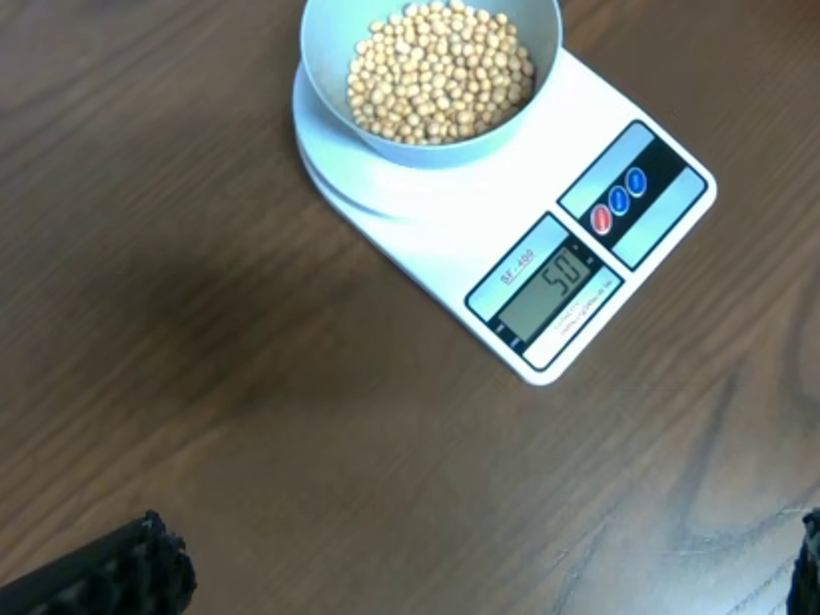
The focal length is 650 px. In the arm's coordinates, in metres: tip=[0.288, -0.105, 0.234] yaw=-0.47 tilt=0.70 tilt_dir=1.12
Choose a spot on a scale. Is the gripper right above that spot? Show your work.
Scale: pixel (531, 234)
Going straight down, the gripper lands at: (497, 519)
Gap right in the picture ≈ 0.017 m
Gap up in the picture ≈ 0.145 m
Picture right, in the arm's axes = (cos(yaw), sin(yaw)) = (cos(-0.47), sin(-0.47)) = (0.892, -0.453)
Picture up, in the arm's axes = (-sin(yaw), cos(yaw)) = (0.453, 0.892)
Move = gap right · picture right + gap up · picture up = 0.017 · (0.892, -0.453) + 0.145 · (0.453, 0.892) = (0.081, 0.122) m
New position = tip + move = (0.288, -0.105) + (0.081, 0.122) = (0.369, 0.017) m
Length of the move = √(0.081² + 0.122²) = 0.146 m
Lined up (within 0.02 m)? 0.146 ≥ 0.02, so no
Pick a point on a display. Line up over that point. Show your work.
Display: pixel (561, 276)
Going straight down, the gripper lands at: (497, 519)
Gap right in the picture ≈ 0.033 m
Gap up in the picture ≈ 0.123 m
Picture right, in the arm's axes = (cos(yaw), sin(yaw)) = (cos(-0.47), sin(-0.47)) = (0.892, -0.453)
Picture up, in the arm's axes = (-sin(yaw), cos(yaw)) = (0.453, 0.892)
Move = gap right · picture right + gap up · picture up = 0.033 · (0.892, -0.453) + 0.123 · (0.453, 0.892) = (0.085, 0.095) m
New position = tip + move = (0.288, -0.105) + (0.085, 0.095) = (0.373, -0.010) m
Length of the move = √(0.085² + 0.095²) = 0.127 m
Lined up before the move (within 0.02 m)? 0.127 ≥ 0.02, so no
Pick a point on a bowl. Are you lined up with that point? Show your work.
Bowl: pixel (344, 16)
Going straight down, the gripper lands at: (497, 519)
Gap right in the picture ≈ -0.078 m
Gap up in the picture ≈ 0.241 m
Picture right, in the arm's axes = (cos(yaw), sin(yaw)) = (cos(-0.47), sin(-0.47)) = (0.892, -0.453)
Picture up, in the arm's axes = (-sin(yaw), cos(yaw)) = (0.453, 0.892)
Move = gap right · picture right + gap up · picture up = -0.078 · (0.892, -0.453) + 0.241 · (0.453, 0.892) = (0.040, 0.250) m
New position = tip + move = (0.288, -0.105) + (0.040, 0.250) = (0.328, 0.145) m
Length of the move = √(0.040² + 0.250²) = 0.253 m
Lined up (within 0.02 m)? 0.253 ≥ 0.02, so no
